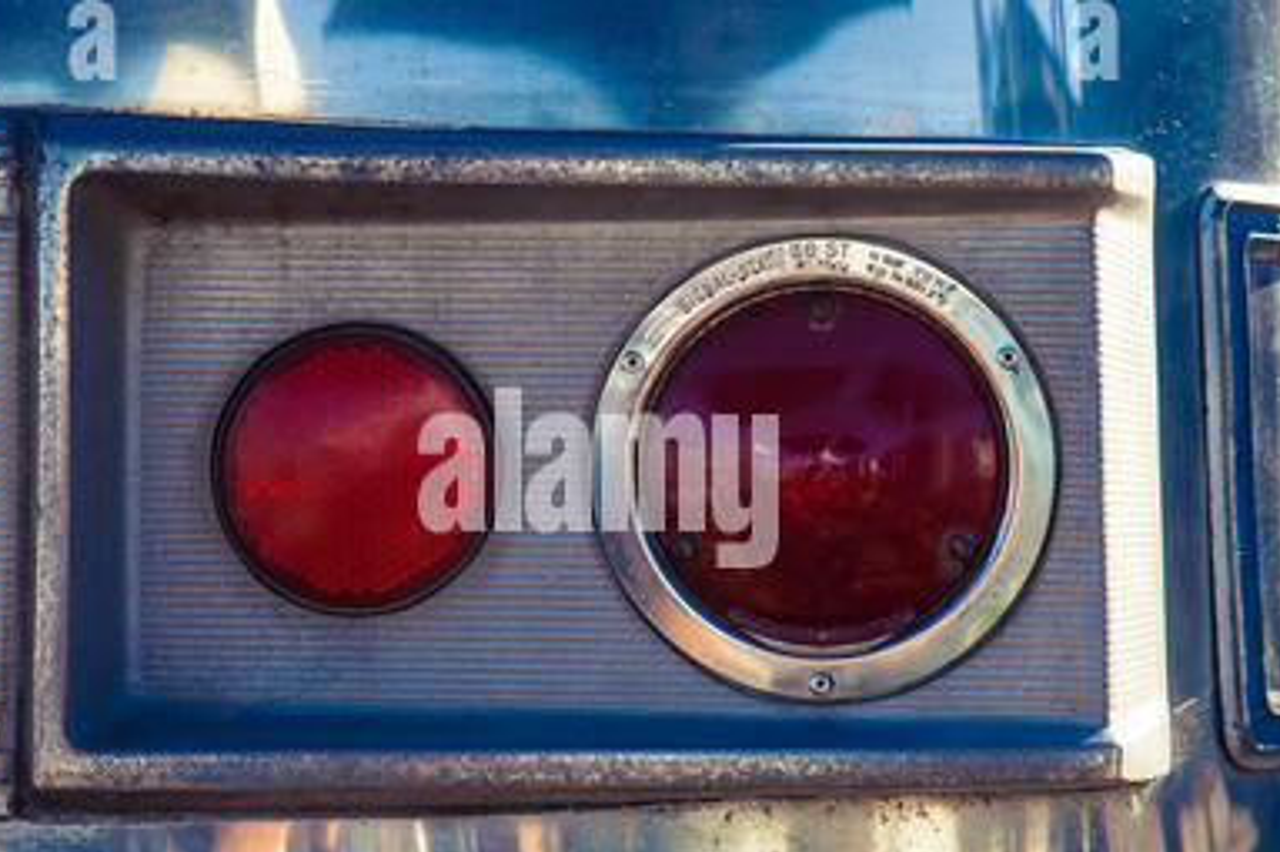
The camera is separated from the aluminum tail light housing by 723 mm.
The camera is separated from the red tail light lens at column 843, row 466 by 699 mm.
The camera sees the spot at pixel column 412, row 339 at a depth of 720 mm.
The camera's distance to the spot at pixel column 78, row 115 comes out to 715 mm.
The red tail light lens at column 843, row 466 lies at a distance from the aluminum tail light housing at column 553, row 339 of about 94 mm.
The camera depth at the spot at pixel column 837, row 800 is 711 mm.
